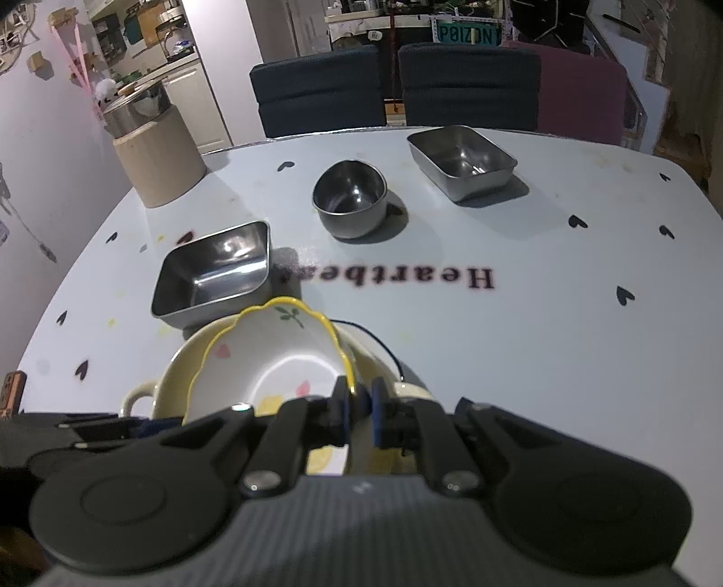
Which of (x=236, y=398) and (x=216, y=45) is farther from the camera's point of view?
(x=216, y=45)

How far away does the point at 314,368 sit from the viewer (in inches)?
7.66

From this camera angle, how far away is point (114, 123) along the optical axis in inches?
15.08

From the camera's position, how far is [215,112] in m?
1.95

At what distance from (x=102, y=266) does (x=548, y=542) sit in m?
0.64

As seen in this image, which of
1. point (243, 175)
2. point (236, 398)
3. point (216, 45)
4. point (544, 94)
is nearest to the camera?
point (236, 398)

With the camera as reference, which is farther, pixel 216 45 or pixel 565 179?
pixel 216 45

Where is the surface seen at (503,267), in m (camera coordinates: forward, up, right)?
(0.327, 0.044, 0.144)

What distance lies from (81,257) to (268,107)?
0.68m

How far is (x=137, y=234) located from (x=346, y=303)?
424mm

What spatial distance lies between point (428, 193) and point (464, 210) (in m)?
0.06

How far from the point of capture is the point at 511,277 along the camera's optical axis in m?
0.32

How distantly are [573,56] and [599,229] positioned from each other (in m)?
1.61

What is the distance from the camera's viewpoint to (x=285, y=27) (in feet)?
5.47

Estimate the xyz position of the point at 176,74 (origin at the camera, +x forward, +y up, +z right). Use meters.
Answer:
(1.688, 1.685, -1.343)

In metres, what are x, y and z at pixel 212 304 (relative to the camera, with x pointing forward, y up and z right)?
(0.310, 0.006, -0.150)

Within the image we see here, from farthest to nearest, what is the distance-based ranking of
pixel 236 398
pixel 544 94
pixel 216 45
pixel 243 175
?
1. pixel 216 45
2. pixel 544 94
3. pixel 243 175
4. pixel 236 398

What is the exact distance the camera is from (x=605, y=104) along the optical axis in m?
1.23

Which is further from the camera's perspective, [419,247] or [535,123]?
[535,123]

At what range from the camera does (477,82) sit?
0.70 meters

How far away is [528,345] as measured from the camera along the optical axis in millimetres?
272

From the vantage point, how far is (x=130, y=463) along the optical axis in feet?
0.17

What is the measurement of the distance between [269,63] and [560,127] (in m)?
1.53
